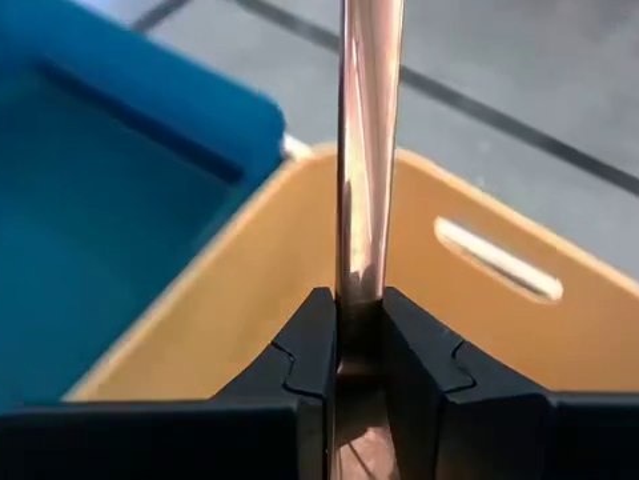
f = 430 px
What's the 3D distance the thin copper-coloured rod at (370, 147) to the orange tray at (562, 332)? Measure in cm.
11.8
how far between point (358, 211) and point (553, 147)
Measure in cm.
93.5
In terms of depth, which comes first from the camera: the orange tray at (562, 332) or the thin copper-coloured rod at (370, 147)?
thin copper-coloured rod
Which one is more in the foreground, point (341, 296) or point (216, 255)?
point (341, 296)
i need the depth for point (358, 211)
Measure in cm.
8.8
